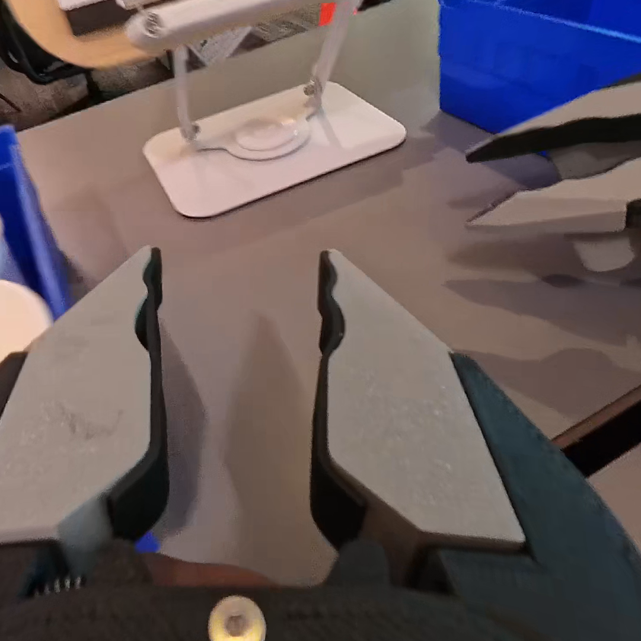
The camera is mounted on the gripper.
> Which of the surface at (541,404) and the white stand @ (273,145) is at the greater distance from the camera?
the white stand @ (273,145)
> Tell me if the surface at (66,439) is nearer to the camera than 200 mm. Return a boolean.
true
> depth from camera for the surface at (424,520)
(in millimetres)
approx. 69 mm
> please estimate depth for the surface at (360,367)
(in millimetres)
approx. 92 mm
